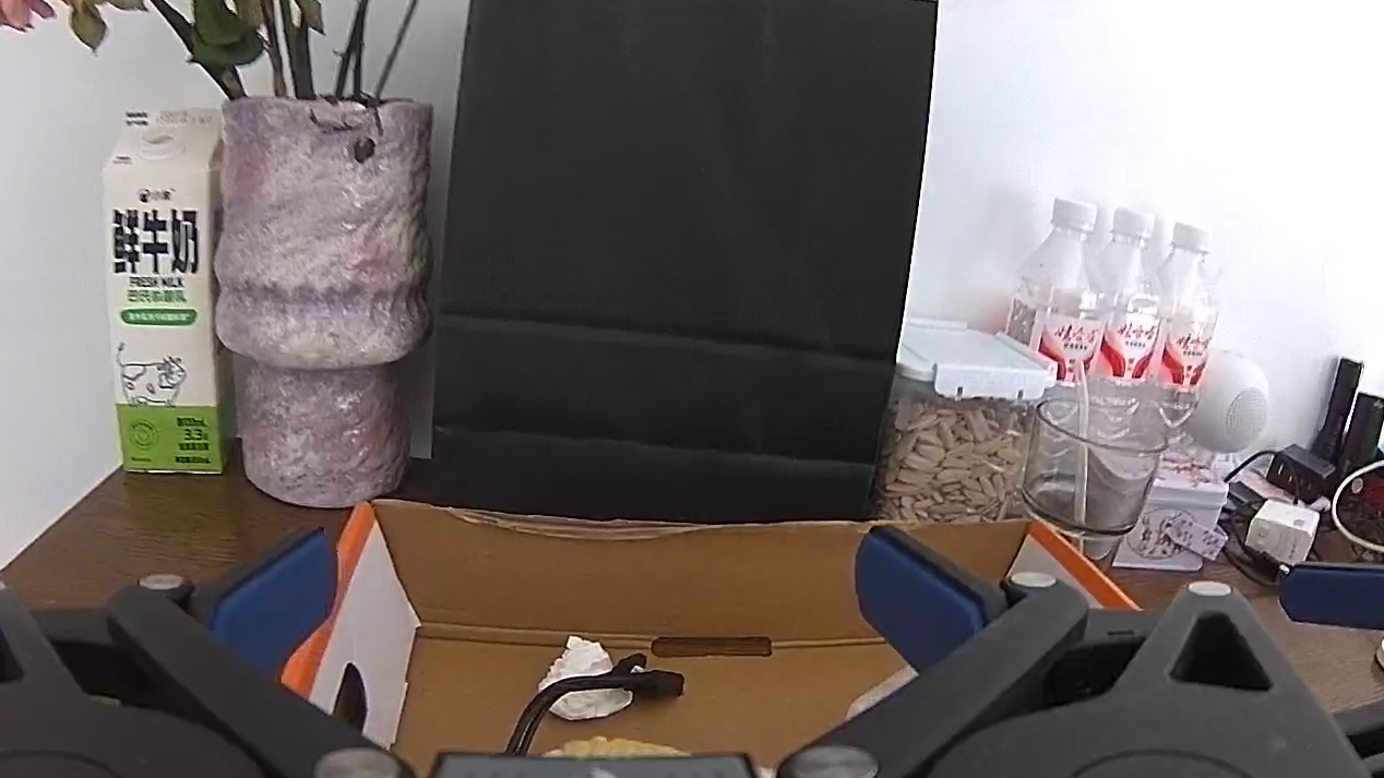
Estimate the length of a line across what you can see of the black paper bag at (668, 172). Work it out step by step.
Physical size ≈ 24.7 cm
Edge pixels: (453, 150), (917, 199)
Size in pixels = √((917 - 453)² + (199 - 150)²) = 467 px
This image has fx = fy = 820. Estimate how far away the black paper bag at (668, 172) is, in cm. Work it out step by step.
Distance from the camera = focal length × physical size / size in pixels = 820 × 24.7 / 467 = 43.4 cm
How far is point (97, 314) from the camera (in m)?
0.55
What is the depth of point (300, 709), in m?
0.07
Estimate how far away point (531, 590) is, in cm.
35.5
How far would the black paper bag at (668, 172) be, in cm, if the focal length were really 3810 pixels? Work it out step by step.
Distance from the camera = focal length × physical size / size in pixels = 3810 × 24.7 / 467 = 201.5 cm
